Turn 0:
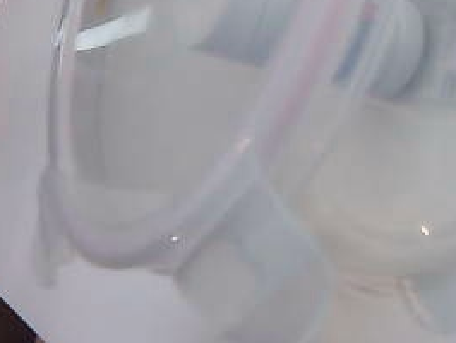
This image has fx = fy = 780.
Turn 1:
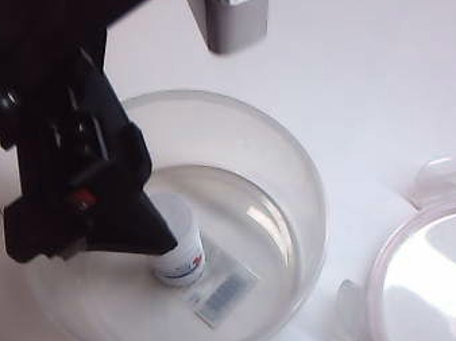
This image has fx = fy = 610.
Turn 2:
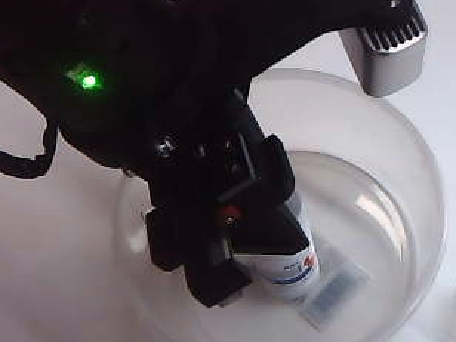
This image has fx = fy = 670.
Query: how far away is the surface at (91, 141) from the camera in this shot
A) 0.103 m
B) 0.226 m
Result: B)
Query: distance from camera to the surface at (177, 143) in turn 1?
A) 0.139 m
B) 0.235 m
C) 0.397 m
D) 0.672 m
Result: C)
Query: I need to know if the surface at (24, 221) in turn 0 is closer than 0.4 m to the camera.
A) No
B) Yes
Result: A)
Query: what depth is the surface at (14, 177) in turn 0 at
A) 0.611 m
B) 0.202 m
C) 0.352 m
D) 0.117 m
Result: A)
